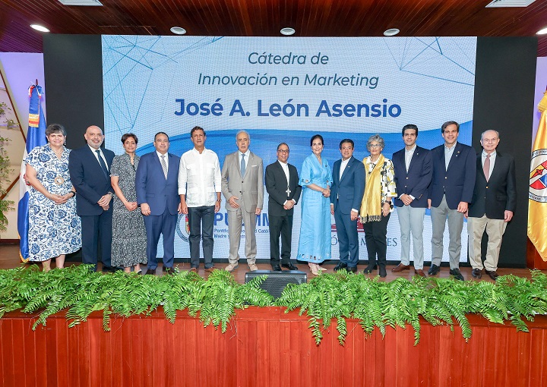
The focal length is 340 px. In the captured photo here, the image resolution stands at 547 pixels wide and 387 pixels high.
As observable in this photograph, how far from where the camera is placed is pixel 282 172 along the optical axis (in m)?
4.37

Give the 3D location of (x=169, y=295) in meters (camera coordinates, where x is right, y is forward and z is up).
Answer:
(-0.55, 1.82, -0.54)

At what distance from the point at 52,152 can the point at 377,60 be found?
4.39 meters

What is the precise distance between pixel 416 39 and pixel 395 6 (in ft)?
3.78

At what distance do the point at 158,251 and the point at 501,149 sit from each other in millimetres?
5152

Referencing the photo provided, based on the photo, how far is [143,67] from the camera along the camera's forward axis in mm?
4953

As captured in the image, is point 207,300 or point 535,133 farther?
point 535,133

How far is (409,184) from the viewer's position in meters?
4.27

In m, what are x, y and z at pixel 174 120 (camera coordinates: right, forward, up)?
(-1.45, 5.00, 1.07)

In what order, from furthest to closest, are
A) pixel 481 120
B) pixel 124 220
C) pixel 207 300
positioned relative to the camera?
pixel 481 120 → pixel 124 220 → pixel 207 300

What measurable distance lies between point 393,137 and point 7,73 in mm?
6738

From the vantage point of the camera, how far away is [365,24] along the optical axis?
14.8 feet

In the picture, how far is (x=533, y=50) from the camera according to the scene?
4.75m

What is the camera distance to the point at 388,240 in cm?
497

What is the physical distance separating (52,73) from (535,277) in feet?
19.7

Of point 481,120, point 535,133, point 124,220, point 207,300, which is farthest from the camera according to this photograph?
point 535,133

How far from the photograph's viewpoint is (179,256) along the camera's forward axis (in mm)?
5094

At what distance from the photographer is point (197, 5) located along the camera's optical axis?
395 centimetres

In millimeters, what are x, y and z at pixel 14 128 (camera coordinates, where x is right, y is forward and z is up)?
(-4697, 6195, 1176)

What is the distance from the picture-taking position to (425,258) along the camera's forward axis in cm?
496

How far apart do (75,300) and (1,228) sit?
5520 millimetres

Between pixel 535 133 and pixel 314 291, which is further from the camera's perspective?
pixel 535 133

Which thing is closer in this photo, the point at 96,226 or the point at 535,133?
the point at 96,226
